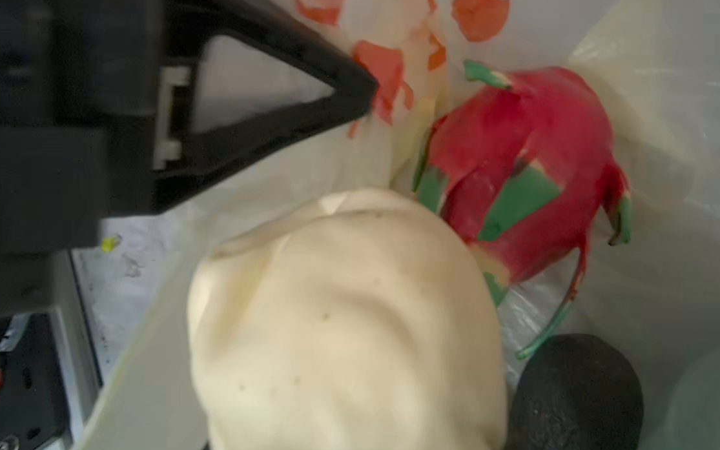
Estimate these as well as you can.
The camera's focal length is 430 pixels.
Measured from the camera, the spot at <409, 266> is 7.2 centimetres away.
In camera coordinates, the pale cream bumpy fruit at <342, 336> has a depth of 6.8 centimetres.
When the red dragon fruit at <516, 161> and the spot at <304, 36> are compared by camera distance, the farther is the red dragon fruit at <516, 161>.
Of the spot at <350, 246> and the spot at <487, 170>, the camera is farther from the spot at <487, 170>.
